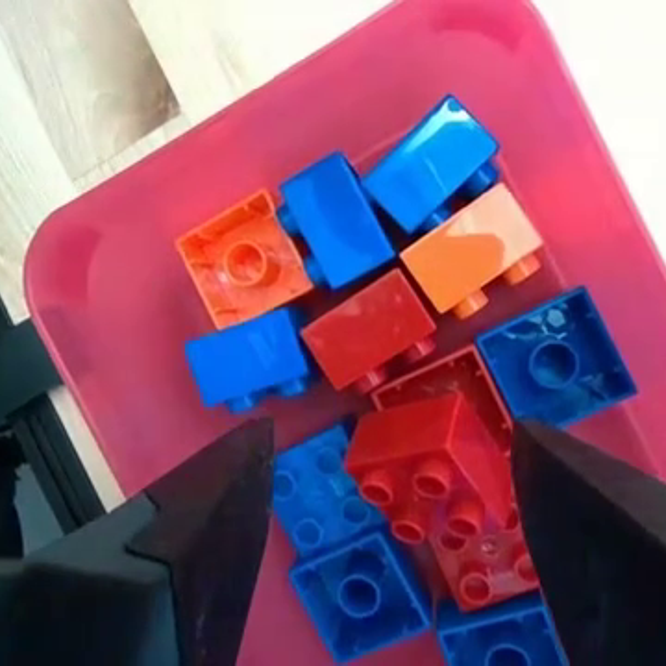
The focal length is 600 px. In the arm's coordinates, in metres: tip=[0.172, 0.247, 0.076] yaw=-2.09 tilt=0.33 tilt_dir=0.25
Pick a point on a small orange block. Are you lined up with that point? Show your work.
Small orange block: at (241, 256)
Where the gripper would land: (424, 377)
Offset right in the picture ≈ -0.050 m
Offset up in the picture ≈ 0.033 m
Picture right, in the arm's axes = (cos(yaw), sin(yaw)) = (cos(-2.09), sin(-2.09)) = (-0.496, -0.868)
Picture up, in the arm's axes = (-sin(yaw), cos(yaw)) = (0.868, -0.496)
Move = offset right × picture right + offset up × picture up = -0.050 × (-0.496, -0.868) + 0.033 × (0.868, -0.496) = (0.053, 0.027) m
Target = tip + move = (0.172, 0.247) + (0.053, 0.027) = (0.225, 0.274) m
Distance to move = √(0.053² + 0.027²) = 0.059 m
Lined up (within 0.02 m)? 0.059 ≥ 0.02, so no
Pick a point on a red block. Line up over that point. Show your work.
Red block: at (380, 326)
Where the gripper would land: (424, 377)
Offset right in the picture ≈ -0.011 m
Offset up in the picture ≈ 0.015 m
Picture right, in the arm's axes = (cos(yaw), sin(yaw)) = (cos(-2.09), sin(-2.09)) = (-0.496, -0.868)
Picture up, in the arm's axes = (-sin(yaw), cos(yaw)) = (0.868, -0.496)
Move = offset right × picture right + offset up × picture up = -0.011 × (-0.496, -0.868) + 0.015 × (0.868, -0.496) = (0.018, 0.002) m
Target = tip + move = (0.172, 0.247) + (0.018, 0.002) = (0.190, 0.249) m
Distance to move = √(0.018² + 0.002²) = 0.018 m
Lined up before the move (within 0.02 m)? 0.018 < 0.02, so yes
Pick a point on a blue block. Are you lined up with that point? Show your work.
Blue block: at (548, 352)
Where the gripper would land: (424, 377)
Offset right in the picture ≈ 0.032 m
Offset up in the picture ≈ 0.008 m
Picture right, in the arm's axes = (cos(yaw), sin(yaw)) = (cos(-2.09), sin(-2.09)) = (-0.496, -0.868)
Picture up, in the arm's axes = (-sin(yaw), cos(yaw)) = (0.868, -0.496)
Move = offset right × picture right + offset up × picture up = 0.032 × (-0.496, -0.868) + 0.008 × (0.868, -0.496) = (-0.009, -0.032) m
Target = tip + move = (0.172, 0.247) + (-0.009, -0.032) = (0.163, 0.215) m
Distance to move = √((-0.009)² + (-0.032)²) = 0.033 m
Lined up (within 0.02 m)? 0.033 ≥ 0.02, so no
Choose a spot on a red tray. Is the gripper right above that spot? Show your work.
Red tray: at (117, 308)
Where the gripper would land: (424, 377)
Offset right in the picture ≈ -0.085 m
Offset up in the picture ≈ 0.018 m
Picture right, in the arm's axes = (cos(yaw), sin(yaw)) = (cos(-2.09), sin(-2.09)) = (-0.496, -0.868)
Picture up, in the arm's axes = (-sin(yaw), cos(yaw)) = (0.868, -0.496)
Move = offset right × picture right + offset up × picture up = -0.085 × (-0.496, -0.868) + 0.018 × (0.868, -0.496) = (0.058, 0.065) m
Target = tip + move = (0.172, 0.247) + (0.058, 0.065) = (0.230, 0.312) m
Distance to move = √(0.058² + 0.065²) = 0.087 m
Lined up (within 0.02 m)? 0.087 ≥ 0.02, so no
